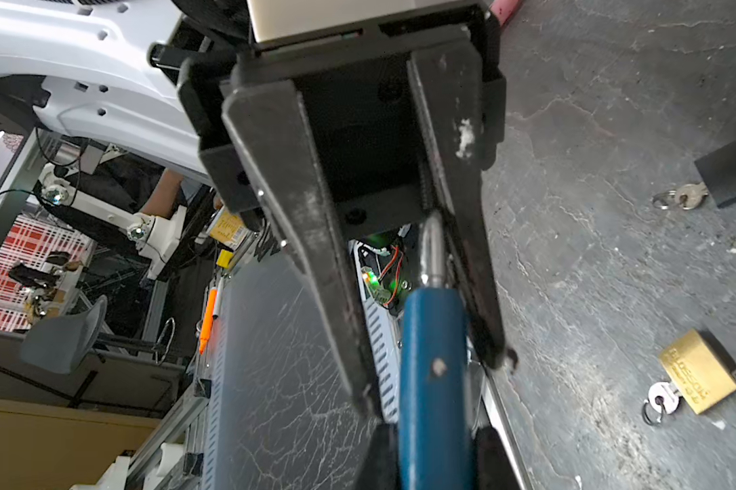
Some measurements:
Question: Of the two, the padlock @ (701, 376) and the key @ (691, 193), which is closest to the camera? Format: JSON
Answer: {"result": "padlock"}

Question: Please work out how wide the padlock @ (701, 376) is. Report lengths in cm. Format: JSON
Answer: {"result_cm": 2.7}

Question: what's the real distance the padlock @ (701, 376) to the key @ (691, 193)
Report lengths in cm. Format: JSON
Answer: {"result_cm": 10.6}

